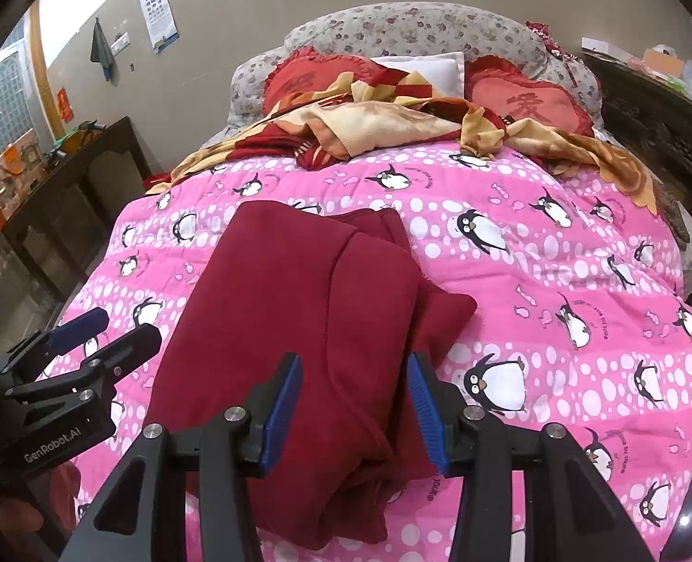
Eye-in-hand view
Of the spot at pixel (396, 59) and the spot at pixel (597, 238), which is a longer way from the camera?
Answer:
The spot at pixel (396, 59)
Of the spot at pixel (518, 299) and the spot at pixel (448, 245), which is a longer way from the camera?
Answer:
The spot at pixel (448, 245)
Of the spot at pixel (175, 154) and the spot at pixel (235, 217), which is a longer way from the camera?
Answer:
The spot at pixel (175, 154)
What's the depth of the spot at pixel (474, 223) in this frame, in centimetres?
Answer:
24.4cm
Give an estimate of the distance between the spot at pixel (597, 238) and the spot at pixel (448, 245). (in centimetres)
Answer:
20.1cm
